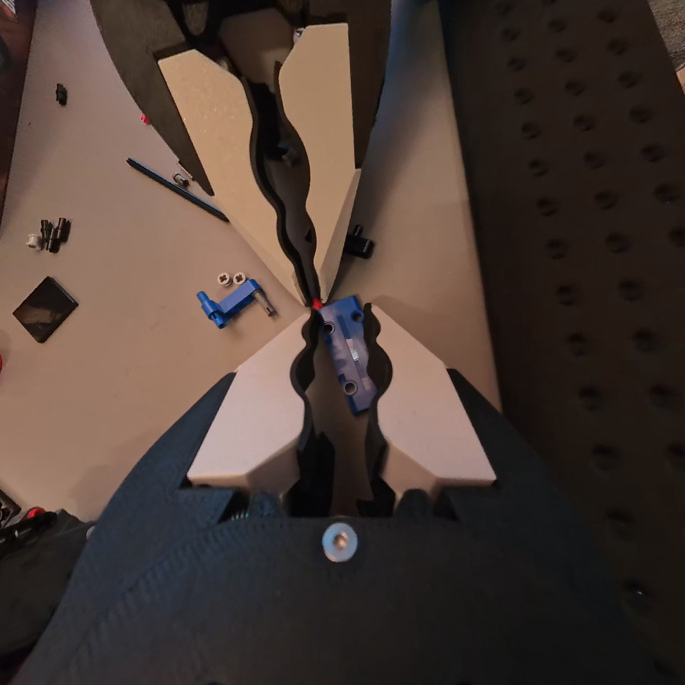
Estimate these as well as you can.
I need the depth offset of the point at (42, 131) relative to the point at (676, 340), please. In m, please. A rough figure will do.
0.11m
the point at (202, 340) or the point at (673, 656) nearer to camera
the point at (673, 656)
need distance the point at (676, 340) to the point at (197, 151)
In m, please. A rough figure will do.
0.20m
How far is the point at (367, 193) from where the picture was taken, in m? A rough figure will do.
0.17m
